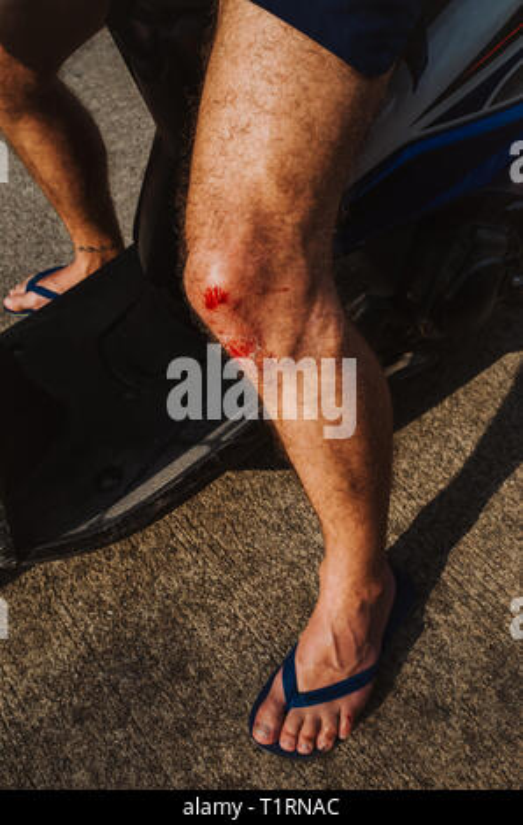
In the depth comparison of the spot at pixel 379,58 and the spot at pixel 369,174, the closer one is the spot at pixel 379,58.
As the crow flies, the blue flip flop near 334,688 to the flip flop toe strap near 322,692 is 1.2 centimeters.
The distance between the lens and the flip flop toe strap near 322,692 is 113.7 centimeters.
Checking the blue flip flop near 334,688 against the spot at pixel 39,220, the one with less depth is the blue flip flop near 334,688.
The z-distance from the camera to the spot at pixel 441,7 is 111.5 centimeters.
In the real scene, the spot at pixel 369,174 and the spot at pixel 441,7 are separated by 16.4 centimeters, point to point.
